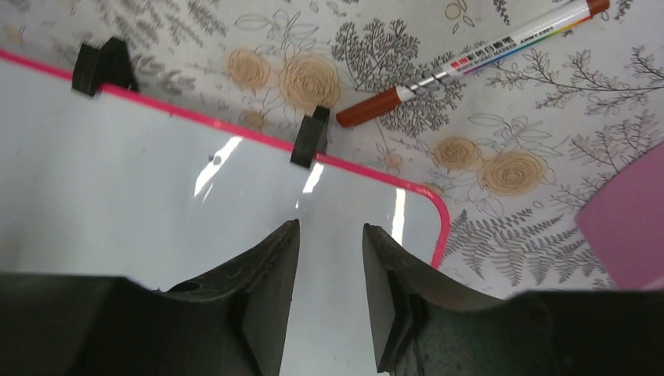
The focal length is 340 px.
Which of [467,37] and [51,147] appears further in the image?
[51,147]

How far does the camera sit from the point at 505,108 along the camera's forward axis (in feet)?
0.645

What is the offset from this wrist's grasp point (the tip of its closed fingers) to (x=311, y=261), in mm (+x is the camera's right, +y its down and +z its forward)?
(-12, 27, 71)

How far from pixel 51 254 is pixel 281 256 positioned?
19.7 cm

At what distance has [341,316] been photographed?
0.223 metres

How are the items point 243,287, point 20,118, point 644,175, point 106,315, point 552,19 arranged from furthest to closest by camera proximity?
point 20,118, point 644,175, point 552,19, point 243,287, point 106,315

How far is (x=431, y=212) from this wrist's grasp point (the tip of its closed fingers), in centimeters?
10.0

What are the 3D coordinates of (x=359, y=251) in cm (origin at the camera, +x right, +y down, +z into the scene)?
(1.7, 4.0, 22.3)

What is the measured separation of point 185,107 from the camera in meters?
0.249

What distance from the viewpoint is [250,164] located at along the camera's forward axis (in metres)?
0.218

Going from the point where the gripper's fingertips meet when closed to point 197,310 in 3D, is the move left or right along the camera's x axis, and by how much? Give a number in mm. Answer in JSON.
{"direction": "left", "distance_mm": 16}

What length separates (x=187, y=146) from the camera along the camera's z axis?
0.216 metres

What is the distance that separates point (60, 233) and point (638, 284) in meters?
0.346

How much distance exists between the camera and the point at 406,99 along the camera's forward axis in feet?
0.642

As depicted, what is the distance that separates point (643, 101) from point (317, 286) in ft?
0.695

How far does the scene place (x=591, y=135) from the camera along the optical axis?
0.644ft

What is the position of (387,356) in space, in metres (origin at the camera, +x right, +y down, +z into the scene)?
(0.014, 0.041, 0.084)

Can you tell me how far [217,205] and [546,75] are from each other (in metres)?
0.206

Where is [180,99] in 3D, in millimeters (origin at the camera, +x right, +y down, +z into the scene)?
(-112, -67, 245)

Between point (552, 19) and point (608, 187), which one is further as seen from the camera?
point (608, 187)

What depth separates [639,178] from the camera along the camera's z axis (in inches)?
7.67

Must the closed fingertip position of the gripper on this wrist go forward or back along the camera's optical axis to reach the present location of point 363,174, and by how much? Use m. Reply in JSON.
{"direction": "forward", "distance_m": 0.071}

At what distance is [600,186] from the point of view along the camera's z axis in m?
0.219

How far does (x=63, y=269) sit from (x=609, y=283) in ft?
1.362

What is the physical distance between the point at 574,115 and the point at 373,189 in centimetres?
12.3

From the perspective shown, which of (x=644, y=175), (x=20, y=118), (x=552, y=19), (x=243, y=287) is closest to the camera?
(x=243, y=287)

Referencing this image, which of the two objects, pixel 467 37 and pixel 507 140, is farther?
pixel 507 140
